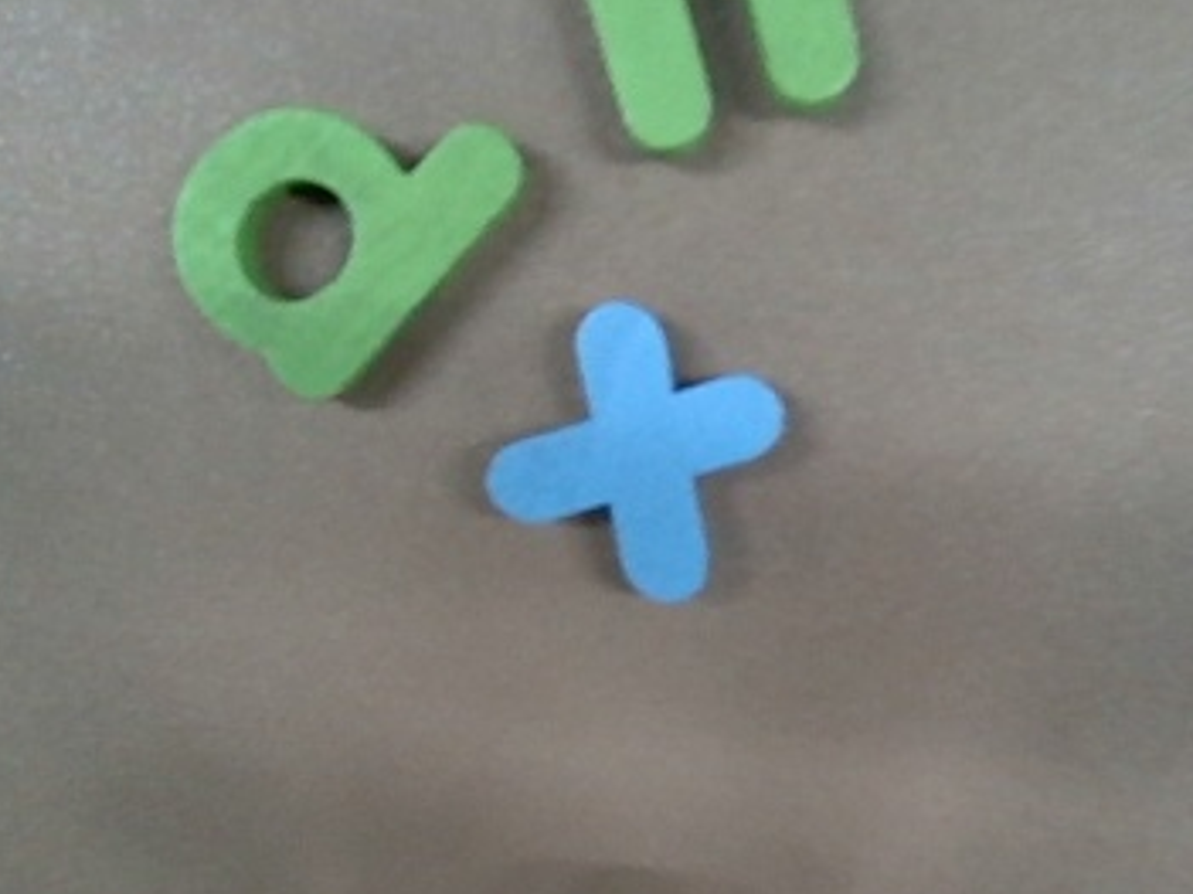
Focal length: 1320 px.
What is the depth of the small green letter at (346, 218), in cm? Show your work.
Actual size ≈ 2.3 cm
Endpoints: (243, 126), (430, 294)
Size in pixels = √((430 - 243)² + (294 - 126)²) = 251 px
Distance = focal length · actual size / size in pixels = 1320 · 2.3 / 251 = 12.1 cm
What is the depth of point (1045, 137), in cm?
12.9
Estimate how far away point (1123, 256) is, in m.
0.132
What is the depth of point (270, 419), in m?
0.135
